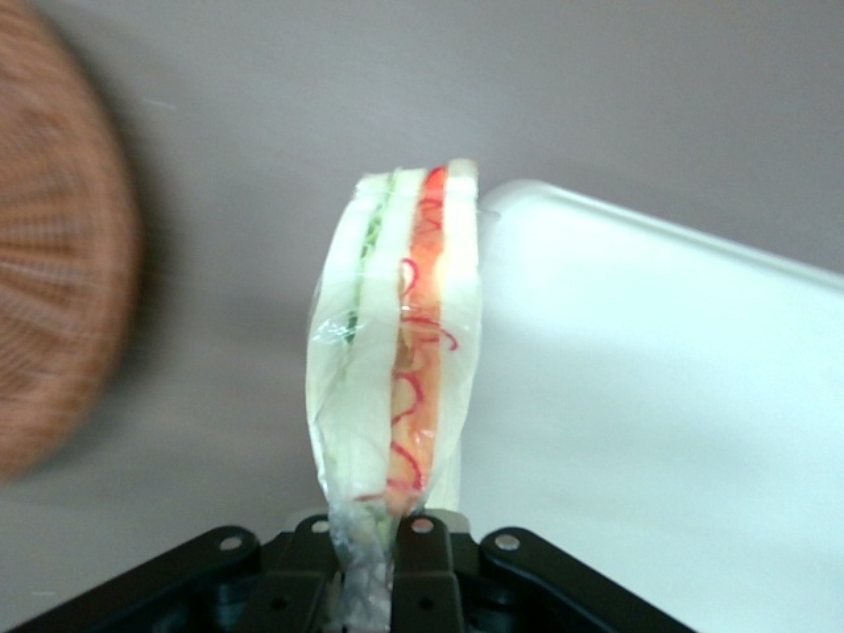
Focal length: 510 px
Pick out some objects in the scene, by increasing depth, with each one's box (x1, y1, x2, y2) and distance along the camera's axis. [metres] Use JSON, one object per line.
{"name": "brown wicker basket", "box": [0, 0, 140, 481], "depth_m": 0.276}
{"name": "white plastic tray", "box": [462, 182, 844, 633], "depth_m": 0.313}

